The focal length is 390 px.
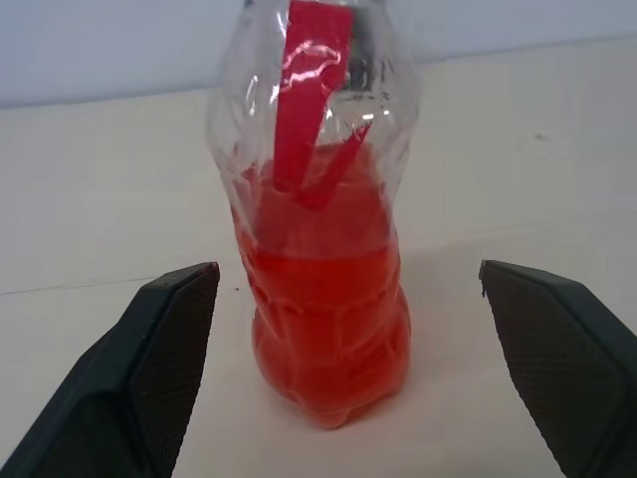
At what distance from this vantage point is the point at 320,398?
137mm

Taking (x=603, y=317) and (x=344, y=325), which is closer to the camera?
(x=603, y=317)

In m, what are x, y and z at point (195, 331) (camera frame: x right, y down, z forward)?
(-0.026, 0.021, 0.083)

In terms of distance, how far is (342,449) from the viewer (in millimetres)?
139

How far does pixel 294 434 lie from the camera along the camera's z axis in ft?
0.469

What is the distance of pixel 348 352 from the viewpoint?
0.426ft

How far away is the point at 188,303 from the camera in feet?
0.263

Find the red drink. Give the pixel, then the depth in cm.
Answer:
[322, 329], 12.1 cm

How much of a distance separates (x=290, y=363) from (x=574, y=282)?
88 mm

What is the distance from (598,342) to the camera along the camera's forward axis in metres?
0.063

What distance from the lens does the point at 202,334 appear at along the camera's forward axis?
0.289ft

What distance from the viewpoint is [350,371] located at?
0.133m

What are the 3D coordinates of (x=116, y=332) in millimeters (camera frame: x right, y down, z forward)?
(-34, 17, 66)

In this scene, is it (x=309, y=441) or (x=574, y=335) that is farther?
(x=309, y=441)

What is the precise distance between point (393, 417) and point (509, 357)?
6.9cm

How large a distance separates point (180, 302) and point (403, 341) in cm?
9.9

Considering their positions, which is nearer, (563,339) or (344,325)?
(563,339)

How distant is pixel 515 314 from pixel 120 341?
7.9cm
